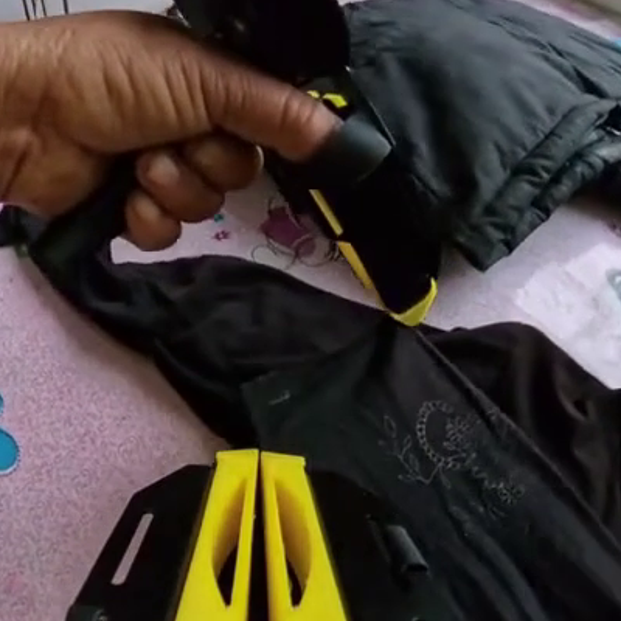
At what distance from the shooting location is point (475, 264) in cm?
29.7

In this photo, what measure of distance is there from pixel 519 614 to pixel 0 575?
1.080ft

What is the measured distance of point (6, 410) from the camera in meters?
0.292

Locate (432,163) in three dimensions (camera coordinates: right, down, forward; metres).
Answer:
(0.089, -0.110, 0.318)

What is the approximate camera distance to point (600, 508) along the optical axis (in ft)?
0.718

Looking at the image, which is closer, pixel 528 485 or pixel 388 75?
pixel 528 485

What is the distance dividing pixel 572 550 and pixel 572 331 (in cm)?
16.8

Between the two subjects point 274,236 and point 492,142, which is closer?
point 492,142

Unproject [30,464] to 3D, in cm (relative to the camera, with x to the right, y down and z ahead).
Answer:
(-20.3, 10.0, 25.9)

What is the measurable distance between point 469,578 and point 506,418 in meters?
0.101

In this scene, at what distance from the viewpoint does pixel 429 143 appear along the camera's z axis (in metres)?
0.326

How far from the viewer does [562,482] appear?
229 mm

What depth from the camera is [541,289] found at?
1.109 ft

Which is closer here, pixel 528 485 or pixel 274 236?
pixel 528 485

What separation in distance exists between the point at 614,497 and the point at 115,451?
330 millimetres

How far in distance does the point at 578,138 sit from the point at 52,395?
0.489 meters

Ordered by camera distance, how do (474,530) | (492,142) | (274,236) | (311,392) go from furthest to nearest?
(274,236) → (492,142) → (311,392) → (474,530)

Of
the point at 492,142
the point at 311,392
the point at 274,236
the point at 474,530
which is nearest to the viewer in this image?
the point at 474,530

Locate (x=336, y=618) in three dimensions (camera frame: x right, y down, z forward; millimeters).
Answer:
(6, 51, 61)

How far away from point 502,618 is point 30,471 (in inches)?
12.73

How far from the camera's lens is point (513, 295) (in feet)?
1.094

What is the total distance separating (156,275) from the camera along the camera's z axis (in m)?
0.330

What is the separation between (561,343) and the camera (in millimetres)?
304
